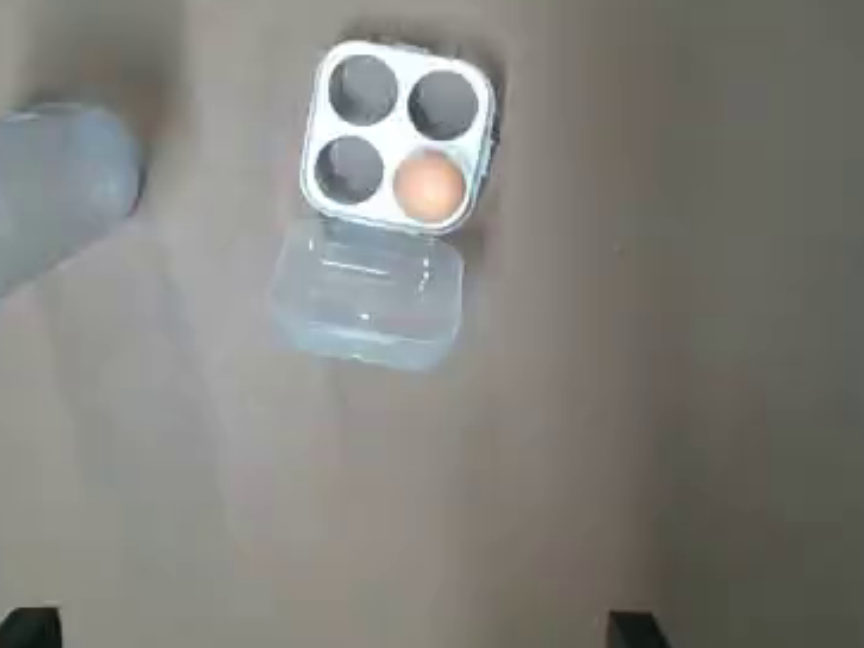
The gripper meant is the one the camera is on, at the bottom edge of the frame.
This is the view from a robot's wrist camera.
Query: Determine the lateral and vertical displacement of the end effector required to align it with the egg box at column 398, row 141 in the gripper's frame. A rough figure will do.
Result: It's 0.01m right and 0.11m up.
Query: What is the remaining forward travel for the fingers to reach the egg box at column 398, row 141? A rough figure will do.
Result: 0.40m or so.
